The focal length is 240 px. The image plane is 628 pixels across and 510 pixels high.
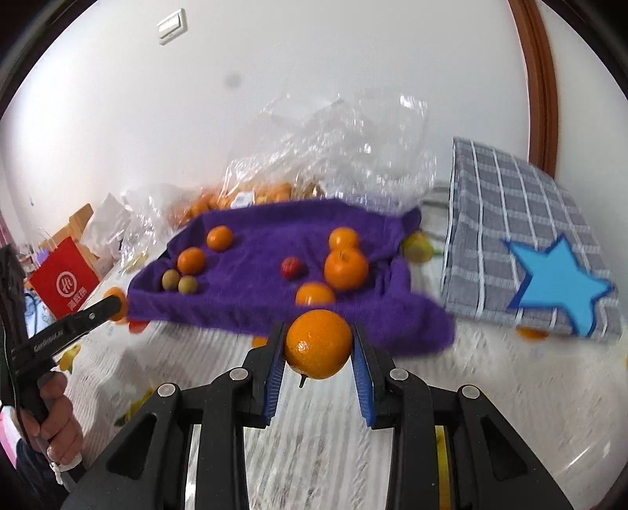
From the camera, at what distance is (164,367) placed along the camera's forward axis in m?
0.195

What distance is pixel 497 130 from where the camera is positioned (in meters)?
0.351

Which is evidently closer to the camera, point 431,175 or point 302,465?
point 302,465

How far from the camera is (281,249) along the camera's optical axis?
1.033 feet

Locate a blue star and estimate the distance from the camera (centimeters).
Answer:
(526, 251), 19.8 centimeters

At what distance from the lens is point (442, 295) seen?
0.635 feet

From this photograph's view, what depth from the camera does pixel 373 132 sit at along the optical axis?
0.276 metres

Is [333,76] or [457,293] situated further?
[333,76]

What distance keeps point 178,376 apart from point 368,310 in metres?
0.186

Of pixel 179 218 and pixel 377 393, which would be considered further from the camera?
pixel 179 218

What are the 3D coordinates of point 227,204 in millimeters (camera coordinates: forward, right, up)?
(461, -189, 127)

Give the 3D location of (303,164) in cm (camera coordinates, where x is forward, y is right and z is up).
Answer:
(41.6, -2.9, 18.9)

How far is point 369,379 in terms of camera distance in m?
0.076

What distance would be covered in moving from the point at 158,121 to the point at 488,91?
0.788 meters

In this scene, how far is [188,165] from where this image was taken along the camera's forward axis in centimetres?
52.4

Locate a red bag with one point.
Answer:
(65,285)

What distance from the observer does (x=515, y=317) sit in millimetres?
149

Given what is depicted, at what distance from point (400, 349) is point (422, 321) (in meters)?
0.028

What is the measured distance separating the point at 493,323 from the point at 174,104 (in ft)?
2.394
